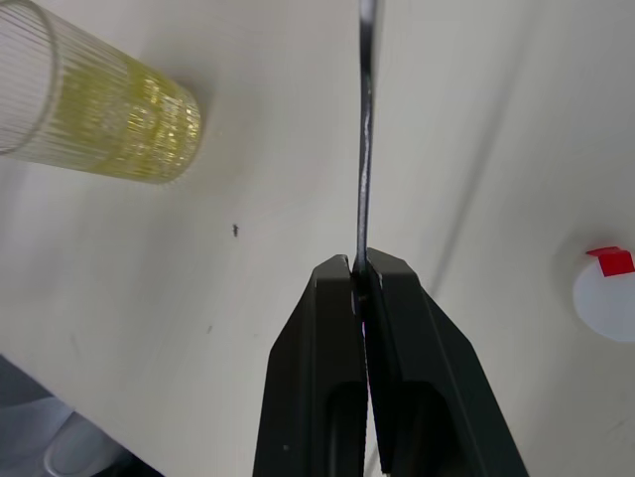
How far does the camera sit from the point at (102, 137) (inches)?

I'd say 7.5 inches.

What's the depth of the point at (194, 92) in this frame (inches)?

10.0 inches.

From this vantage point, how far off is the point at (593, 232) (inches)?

Roughly 6.9 inches.

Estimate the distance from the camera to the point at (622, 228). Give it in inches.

The point at (622, 228) sits about 6.8 inches away.

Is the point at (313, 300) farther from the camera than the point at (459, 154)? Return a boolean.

false

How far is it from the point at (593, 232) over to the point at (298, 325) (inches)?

That's roughly 6.6 inches.

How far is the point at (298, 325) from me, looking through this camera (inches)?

I'd say 2.8 inches.

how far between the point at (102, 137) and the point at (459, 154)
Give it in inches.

Roughly 7.0 inches.

